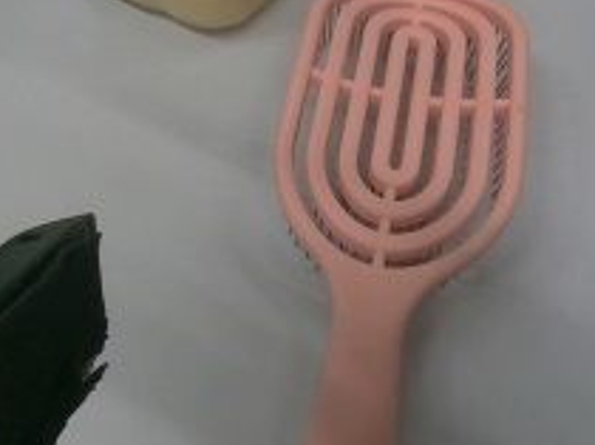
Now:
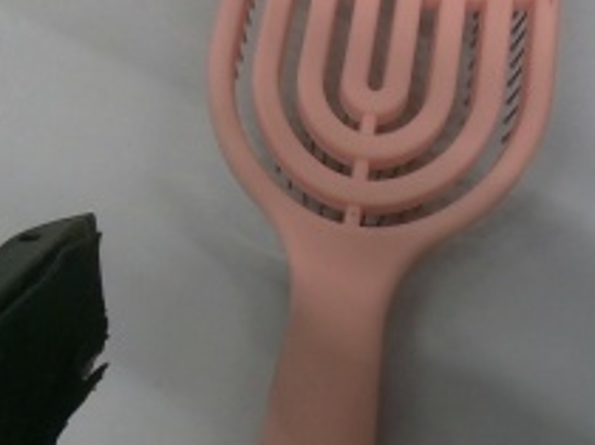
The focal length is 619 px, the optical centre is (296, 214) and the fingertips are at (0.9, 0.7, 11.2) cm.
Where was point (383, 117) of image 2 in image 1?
[401, 189]
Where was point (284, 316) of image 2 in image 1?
[323, 344]
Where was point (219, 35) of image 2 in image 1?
[283, 131]
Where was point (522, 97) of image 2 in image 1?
[502, 180]
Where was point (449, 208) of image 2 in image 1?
[450, 254]
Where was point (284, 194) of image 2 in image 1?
[328, 242]
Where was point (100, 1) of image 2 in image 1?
[183, 105]
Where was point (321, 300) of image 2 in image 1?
[354, 323]
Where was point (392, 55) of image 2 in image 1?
[407, 145]
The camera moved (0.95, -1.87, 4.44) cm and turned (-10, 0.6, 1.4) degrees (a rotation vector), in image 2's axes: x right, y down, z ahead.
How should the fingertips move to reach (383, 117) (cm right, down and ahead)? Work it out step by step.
In image 1: (401, 189)
Lens distortion: small
With the camera's turn undone = (401, 189) rotated by (10, -0.6, -1.4) degrees = (395, 76)
Shift in y = 76 - 117 = -41 px
Pixels from centre = 76 - 214 = -138 px
Depth = (focal length * move down - pixels from centre * move ahead) / shift = (619 * (-1.87) - (-138) * 4.44) / (-41) = (-1157.53 - (-612.72)) / (-41) = -544.81 / (-41) = 13.3 cm
Right of the camera = (x - centre x) * depth / focal length = (383 - 296) * 13.3 / 619 = 1.9 cm
Down from the camera = (y - centre y) * depth / focal length = (117 - 214) * 13.3 / 619 = -2.1 cm
From the fingertips = (right, down, depth) - fingertips = (1.9, -2.1, 13.3) - (0.9, 0.7, 11.2) = (1.0, -2.8, 2.1) cm
If I closed now, would that point be between the fingertips? no
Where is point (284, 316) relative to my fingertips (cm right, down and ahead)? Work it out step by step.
In image 1: (323, 344)
Lens distortion: small
With the camera's turn undone = (323, 344) rotated by (10, -0.6, -1.4) degrees = (318, 233)
Shift in y = 233 - 316 = -83 px
Pixels from centre = 233 - 214 = 19 px
Depth = (focal length * move down - pixels from centre * move ahead) / shift = (619 * (-1.87) - 19 * 4.44) / (-83) = (-1157.53 - 84.36) / (-83) = -1241.89 / (-83) = 15.0 cm
Right of the camera = (x - centre x) * depth / focal length = (284 - 296) * 15.0 / 619 = -0.3 cm
Down from the camera = (y - centre y) * depth / focal length = (316 - 214) * 15.0 / 619 = 2.5 cm
From the fingertips = (right, down, depth) - fingertips = (-0.3, 2.5, 15.0) - (0.9, 0.7, 11.2) = (-1.2, 1.8, 3.8) cm
If I closed now, would that point be between the fingertips? no
